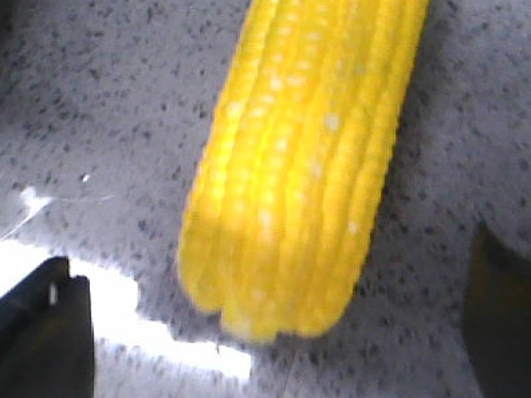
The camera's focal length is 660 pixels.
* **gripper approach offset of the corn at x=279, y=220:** 4.5 cm
